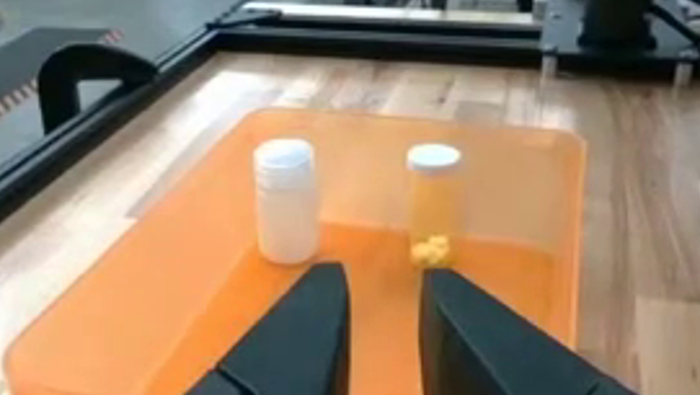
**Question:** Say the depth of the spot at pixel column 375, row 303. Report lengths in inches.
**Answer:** 16.6

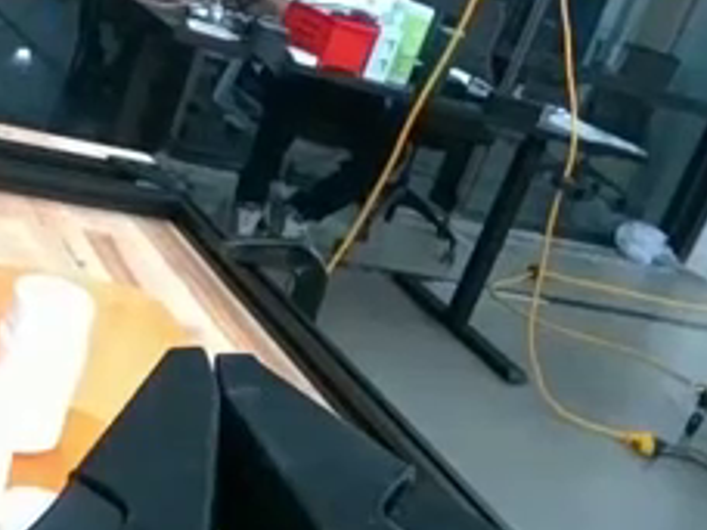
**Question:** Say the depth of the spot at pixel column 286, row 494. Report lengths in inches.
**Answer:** 3.0

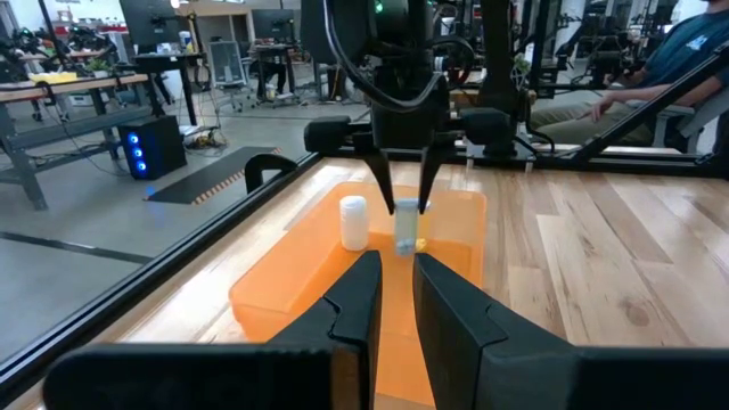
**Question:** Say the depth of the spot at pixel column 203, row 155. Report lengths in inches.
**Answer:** 147.8

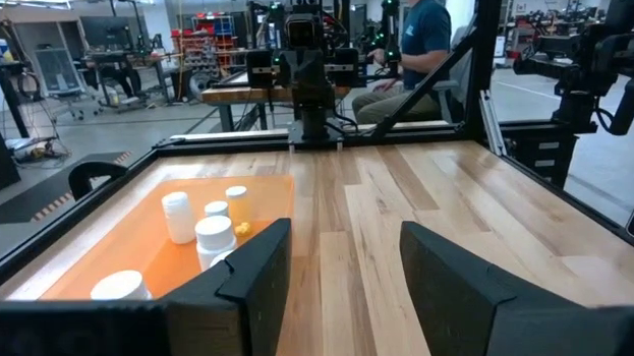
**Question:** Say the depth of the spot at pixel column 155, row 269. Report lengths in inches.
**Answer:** 15.2

